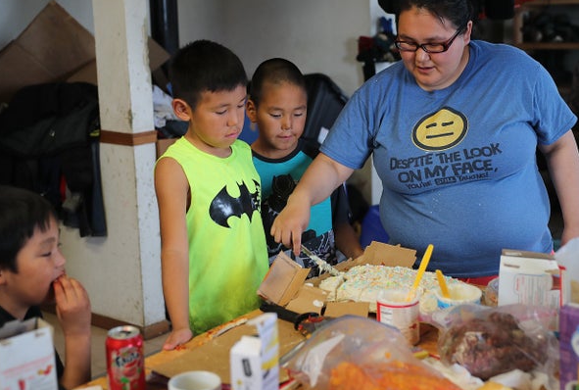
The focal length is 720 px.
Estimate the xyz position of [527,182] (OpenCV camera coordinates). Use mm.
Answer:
(665, -34, 2004)

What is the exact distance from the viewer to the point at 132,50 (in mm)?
3594

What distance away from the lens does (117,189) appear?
3816mm

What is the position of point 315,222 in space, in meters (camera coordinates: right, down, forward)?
(0.08, 0.09, 2.27)

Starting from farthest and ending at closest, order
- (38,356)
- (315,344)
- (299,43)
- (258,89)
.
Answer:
(299,43) → (258,89) → (315,344) → (38,356)

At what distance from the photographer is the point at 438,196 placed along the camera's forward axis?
1.98 m

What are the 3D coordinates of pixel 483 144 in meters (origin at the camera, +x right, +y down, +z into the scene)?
(0.52, -0.13, 1.91)

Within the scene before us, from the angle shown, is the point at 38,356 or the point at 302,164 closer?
the point at 38,356

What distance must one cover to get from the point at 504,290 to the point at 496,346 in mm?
219

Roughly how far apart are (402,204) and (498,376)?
0.81 m

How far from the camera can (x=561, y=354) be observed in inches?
48.0

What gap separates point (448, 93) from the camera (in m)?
1.98

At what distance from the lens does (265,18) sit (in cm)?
537

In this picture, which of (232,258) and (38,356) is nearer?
(38,356)

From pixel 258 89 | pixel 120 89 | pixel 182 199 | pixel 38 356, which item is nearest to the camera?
pixel 38 356

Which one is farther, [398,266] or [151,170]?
[151,170]

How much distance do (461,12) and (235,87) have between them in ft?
2.11

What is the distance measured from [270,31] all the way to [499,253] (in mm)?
3720

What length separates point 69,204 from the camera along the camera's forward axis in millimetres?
3913

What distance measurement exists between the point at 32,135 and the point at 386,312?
10.1ft

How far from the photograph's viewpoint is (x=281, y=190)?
2.22 meters

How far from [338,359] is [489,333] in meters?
0.31

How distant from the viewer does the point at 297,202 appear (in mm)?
1882
